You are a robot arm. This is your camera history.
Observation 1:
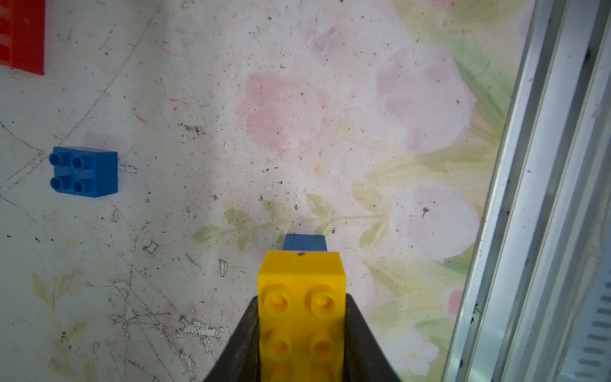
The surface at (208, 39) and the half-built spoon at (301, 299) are 175mm apart.
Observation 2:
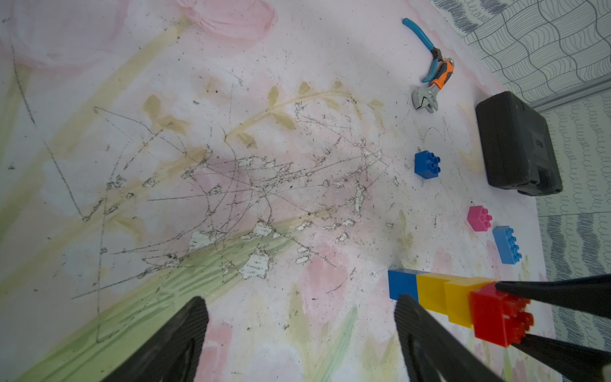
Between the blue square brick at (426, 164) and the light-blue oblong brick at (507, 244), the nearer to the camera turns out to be the blue square brick.
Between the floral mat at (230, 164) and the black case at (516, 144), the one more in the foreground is the floral mat.
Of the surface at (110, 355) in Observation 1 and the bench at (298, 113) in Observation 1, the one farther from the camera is the surface at (110, 355) in Observation 1.
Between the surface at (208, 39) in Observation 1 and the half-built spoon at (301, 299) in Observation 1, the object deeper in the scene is the surface at (208, 39) in Observation 1.
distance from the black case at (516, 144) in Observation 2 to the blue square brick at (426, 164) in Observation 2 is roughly 265mm
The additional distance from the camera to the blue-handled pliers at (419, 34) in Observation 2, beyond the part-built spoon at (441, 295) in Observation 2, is 202mm.
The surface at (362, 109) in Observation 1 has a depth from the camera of 163mm.
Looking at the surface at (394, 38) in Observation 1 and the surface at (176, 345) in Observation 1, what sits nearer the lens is the surface at (394, 38) in Observation 1.
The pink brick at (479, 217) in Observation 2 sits 392mm from the camera.
